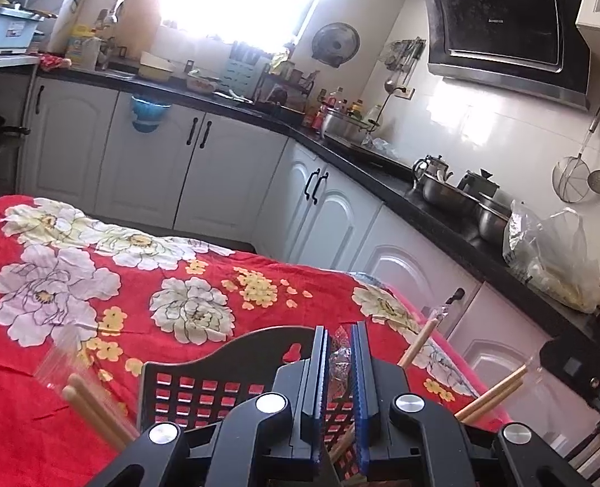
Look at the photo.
What distance separates the point at (x=340, y=422) from the camera? Measure in centimetres. Answer: 23.0
Which of the two, the point at (x=218, y=19) or the point at (x=471, y=204), is further from the camera? Answer: point at (x=218, y=19)
Depth estimate for the point at (x=374, y=292), please. Measure in centimetres. Answer: 62.0
The point at (x=491, y=421) and the point at (x=199, y=140): which of them is farther from the lens? Answer: point at (x=199, y=140)
distance from the point at (x=340, y=422) to the point at (x=491, y=421)? Measure in centimetres. Answer: 29.0
How far is it from the point at (x=463, y=203) over to the point at (x=471, y=204)? Measure in centimetres. Answer: 2.3
Measure the point at (x=374, y=292) to the point at (x=199, y=140), straight line. Measure in centimetres. Answer: 114.4
